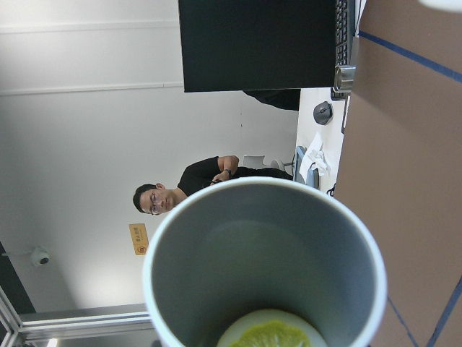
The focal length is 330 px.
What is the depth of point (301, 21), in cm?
67.5
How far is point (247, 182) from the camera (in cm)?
13.2
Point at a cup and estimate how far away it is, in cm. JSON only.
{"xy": [253, 243], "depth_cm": 14.9}
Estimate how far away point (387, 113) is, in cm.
56.6
